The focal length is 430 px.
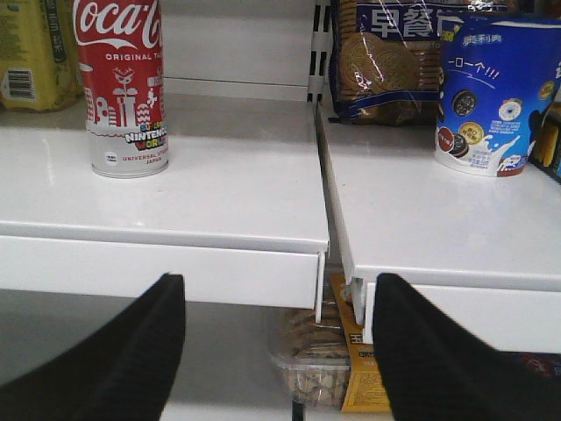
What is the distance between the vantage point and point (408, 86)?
1.336 feet

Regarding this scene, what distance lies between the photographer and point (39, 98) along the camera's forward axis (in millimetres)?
411

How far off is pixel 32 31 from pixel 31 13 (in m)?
0.015

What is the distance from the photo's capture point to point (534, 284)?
0.199m

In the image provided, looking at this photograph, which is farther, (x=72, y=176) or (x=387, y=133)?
(x=387, y=133)

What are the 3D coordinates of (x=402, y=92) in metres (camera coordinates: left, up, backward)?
(-0.117, 0.098, -0.408)

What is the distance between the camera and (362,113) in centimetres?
41.6

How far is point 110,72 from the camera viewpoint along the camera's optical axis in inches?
10.12

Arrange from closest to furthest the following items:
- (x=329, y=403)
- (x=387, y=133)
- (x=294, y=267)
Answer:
(x=294, y=267) < (x=387, y=133) < (x=329, y=403)

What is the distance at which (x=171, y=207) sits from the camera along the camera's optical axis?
252 mm

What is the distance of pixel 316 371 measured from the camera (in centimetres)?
43.3

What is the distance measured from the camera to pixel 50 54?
1.336 ft

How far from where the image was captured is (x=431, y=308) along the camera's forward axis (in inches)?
3.78

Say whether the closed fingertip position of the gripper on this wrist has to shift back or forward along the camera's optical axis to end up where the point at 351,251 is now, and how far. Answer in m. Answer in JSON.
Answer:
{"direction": "forward", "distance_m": 0.095}

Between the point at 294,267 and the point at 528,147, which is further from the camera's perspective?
the point at 528,147

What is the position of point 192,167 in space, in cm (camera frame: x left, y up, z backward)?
(6.2, 2.1, -31.2)

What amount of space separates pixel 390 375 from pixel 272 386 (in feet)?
1.404

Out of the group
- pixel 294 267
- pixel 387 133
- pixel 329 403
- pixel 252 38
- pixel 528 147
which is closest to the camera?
pixel 294 267

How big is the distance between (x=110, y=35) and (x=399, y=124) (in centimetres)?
27.8

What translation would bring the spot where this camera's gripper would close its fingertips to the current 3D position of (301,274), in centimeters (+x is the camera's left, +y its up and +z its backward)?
(-1.1, -1.0, -9.9)

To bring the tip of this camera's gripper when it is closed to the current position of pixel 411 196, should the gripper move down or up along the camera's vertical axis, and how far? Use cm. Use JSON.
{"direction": "up", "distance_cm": 3.0}

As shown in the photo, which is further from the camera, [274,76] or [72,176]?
[274,76]

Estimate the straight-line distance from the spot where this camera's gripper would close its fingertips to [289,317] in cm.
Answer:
37.2

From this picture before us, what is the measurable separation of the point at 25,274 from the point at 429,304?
0.208m

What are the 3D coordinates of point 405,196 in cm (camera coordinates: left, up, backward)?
(-8.2, 0.0, -27.9)

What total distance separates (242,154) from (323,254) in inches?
5.75

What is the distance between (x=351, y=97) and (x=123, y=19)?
23.2cm
